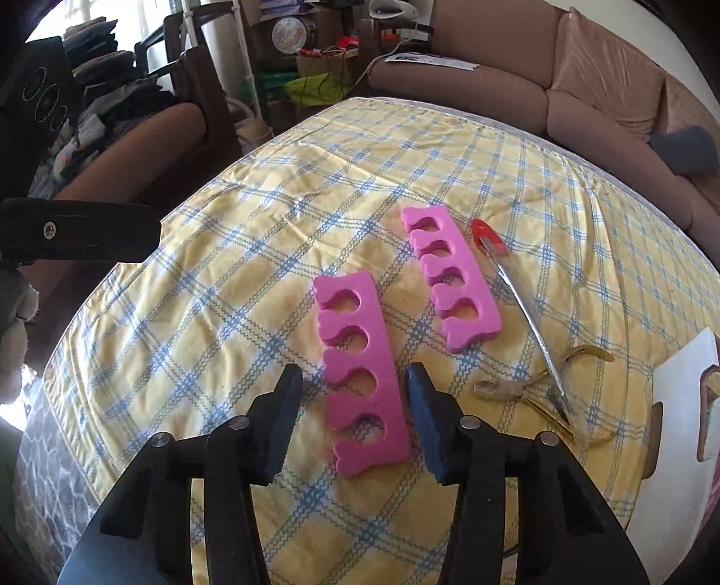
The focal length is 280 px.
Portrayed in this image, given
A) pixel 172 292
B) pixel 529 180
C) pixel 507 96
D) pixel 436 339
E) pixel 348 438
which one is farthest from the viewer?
pixel 507 96

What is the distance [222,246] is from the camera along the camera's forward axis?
0.576ft

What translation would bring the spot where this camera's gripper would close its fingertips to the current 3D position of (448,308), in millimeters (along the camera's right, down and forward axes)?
(46, -32, 3)

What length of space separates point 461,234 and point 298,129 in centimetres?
25.2

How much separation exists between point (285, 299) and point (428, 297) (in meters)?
0.077

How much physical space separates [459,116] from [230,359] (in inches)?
15.75

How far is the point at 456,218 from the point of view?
175 mm

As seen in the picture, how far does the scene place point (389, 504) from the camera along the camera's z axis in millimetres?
89

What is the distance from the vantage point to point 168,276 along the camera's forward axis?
163 millimetres

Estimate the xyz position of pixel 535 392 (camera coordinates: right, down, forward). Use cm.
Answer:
(8.9, 4.5, 10.8)

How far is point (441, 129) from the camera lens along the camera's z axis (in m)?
0.271

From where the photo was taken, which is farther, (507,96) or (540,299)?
(507,96)

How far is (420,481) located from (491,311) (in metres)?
0.086

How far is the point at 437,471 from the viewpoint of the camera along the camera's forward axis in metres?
0.068

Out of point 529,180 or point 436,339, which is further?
point 529,180

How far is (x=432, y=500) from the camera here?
0.088 meters

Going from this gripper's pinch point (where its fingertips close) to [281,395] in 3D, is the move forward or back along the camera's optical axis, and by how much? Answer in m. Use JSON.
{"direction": "back", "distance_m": 0.035}

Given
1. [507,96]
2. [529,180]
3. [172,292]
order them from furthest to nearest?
[507,96]
[529,180]
[172,292]

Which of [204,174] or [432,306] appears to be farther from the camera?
[204,174]

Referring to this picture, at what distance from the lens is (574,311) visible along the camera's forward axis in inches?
5.12

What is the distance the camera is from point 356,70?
2.552ft

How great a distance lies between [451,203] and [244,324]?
15.9cm

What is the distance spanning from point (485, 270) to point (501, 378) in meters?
0.065

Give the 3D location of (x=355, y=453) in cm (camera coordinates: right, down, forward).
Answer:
(0.1, 6.1, 9.8)

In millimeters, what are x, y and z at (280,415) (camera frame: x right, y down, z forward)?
(-25, 39, 84)

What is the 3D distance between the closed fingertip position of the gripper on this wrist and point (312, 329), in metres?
0.031

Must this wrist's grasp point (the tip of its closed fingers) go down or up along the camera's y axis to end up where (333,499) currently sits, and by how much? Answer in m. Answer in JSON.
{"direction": "down", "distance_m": 0.045}
